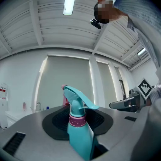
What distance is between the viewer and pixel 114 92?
5.576 feet

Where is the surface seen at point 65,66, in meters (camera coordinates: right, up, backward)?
(-0.484, 0.459, -1.468)

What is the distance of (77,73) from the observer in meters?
1.49

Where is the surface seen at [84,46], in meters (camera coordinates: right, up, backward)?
(0.153, 1.327, -1.616)

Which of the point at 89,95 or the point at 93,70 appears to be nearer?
the point at 89,95

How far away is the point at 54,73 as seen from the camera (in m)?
1.28

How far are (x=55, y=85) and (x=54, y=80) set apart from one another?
0.465ft

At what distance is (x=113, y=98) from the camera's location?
157.4cm

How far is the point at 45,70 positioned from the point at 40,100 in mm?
866

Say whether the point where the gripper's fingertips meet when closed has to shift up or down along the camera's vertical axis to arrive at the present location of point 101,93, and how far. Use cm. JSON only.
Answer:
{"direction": "down", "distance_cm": 32.6}

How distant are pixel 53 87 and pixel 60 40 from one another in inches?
63.09

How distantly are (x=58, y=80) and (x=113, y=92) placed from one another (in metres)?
2.02

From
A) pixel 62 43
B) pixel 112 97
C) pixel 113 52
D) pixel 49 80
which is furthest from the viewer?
pixel 113 52

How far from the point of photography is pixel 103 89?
1.59m

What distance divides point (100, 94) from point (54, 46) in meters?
2.15

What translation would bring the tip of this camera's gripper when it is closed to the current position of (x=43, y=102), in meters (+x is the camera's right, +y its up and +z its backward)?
(-0.917, -0.482, -0.808)

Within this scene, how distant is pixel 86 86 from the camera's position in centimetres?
141.7

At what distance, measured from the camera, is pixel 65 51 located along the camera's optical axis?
1.50m

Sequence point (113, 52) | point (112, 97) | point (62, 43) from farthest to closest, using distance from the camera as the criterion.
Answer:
point (113, 52) > point (112, 97) > point (62, 43)

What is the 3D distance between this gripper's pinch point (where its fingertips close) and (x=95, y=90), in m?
1.36

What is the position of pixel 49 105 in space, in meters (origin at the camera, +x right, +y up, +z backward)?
(-0.752, -0.618, -0.933)

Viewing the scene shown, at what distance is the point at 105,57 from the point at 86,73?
4.988 feet

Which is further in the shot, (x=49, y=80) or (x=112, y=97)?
(x=112, y=97)

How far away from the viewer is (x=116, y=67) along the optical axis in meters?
2.43

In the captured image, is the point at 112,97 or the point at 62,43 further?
the point at 112,97

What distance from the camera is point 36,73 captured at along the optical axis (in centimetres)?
97.1

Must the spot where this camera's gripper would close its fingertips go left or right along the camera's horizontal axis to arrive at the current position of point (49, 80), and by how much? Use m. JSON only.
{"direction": "left", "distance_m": 0.847}
